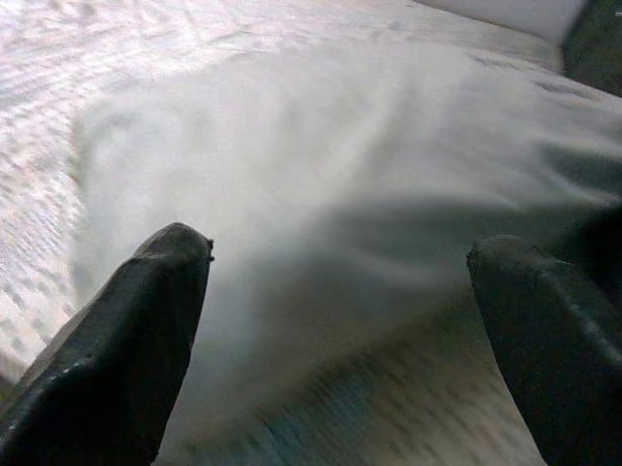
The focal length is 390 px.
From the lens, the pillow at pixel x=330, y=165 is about 22.8 centimetres away.
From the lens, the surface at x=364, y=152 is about 24.2 centimetres away.
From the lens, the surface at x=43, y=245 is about 35.6 centimetres away.
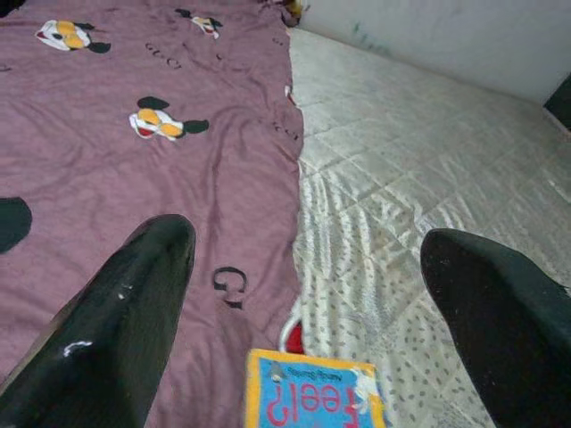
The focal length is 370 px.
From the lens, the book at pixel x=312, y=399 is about 38.1 centimetres away.
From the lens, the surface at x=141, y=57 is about 75.0 centimetres away.
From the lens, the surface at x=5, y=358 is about 31.9 centimetres away.
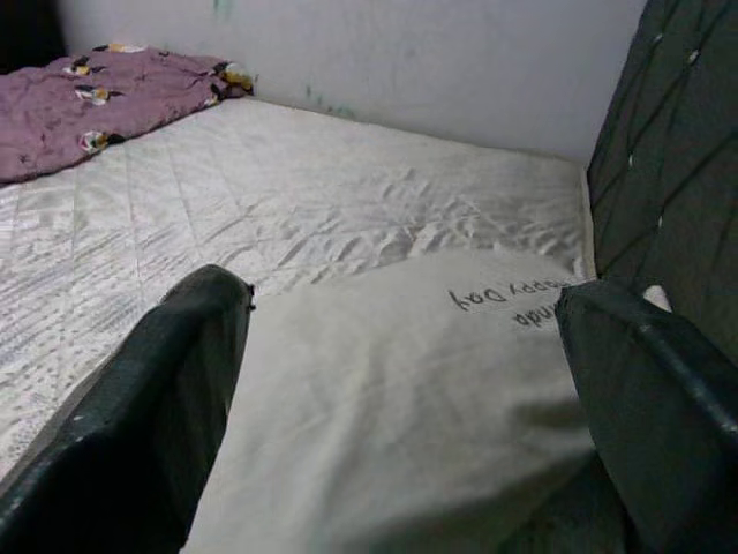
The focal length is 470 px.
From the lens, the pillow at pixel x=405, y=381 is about 35.7 centimetres away.
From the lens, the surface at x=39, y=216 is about 83.6 centimetres away.
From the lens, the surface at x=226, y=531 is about 26.9 centimetres away.
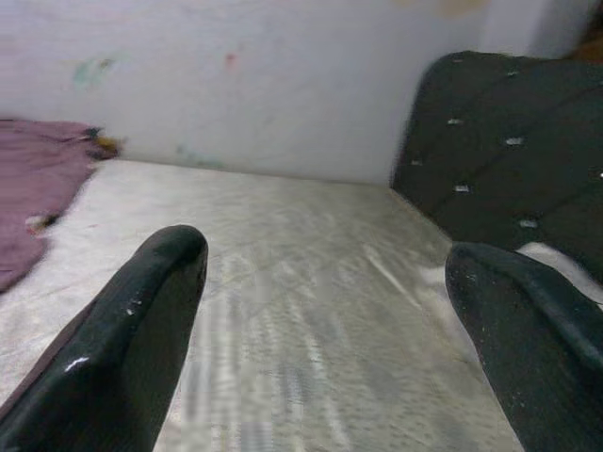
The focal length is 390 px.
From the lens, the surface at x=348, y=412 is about 55.5 centimetres away.
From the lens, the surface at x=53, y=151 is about 113.9 centimetres away.
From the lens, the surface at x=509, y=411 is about 7.8 centimetres away.
